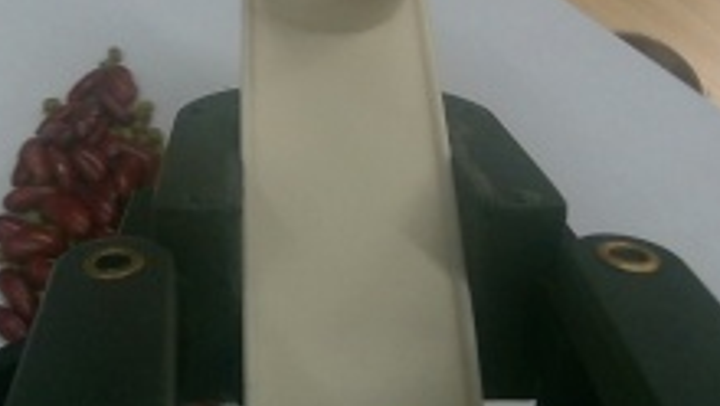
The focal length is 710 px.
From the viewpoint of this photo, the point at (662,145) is 26.5 cm away.
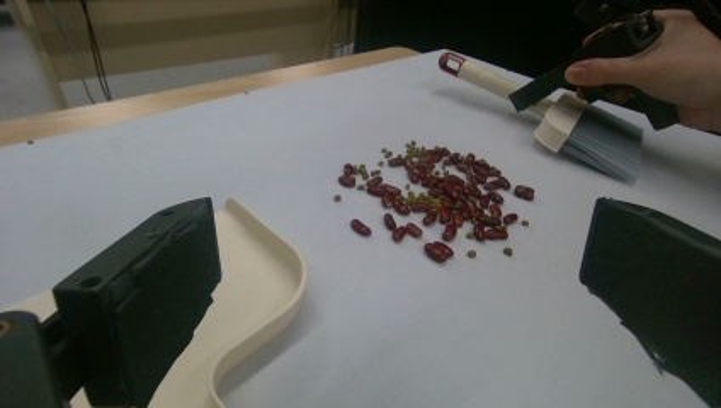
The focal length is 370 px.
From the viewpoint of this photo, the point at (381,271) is 22.6 cm away.
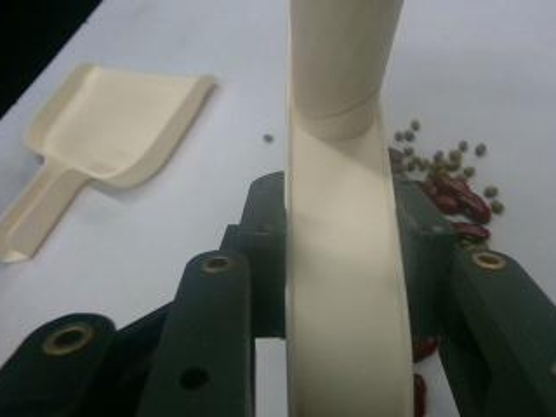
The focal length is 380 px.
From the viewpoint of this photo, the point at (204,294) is 6.6 cm away.
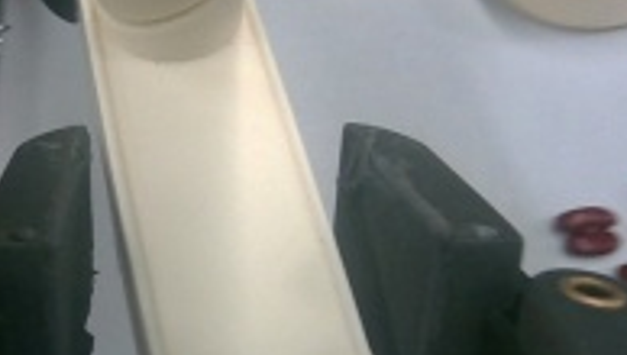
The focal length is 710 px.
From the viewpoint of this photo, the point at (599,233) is 23.5 cm away.
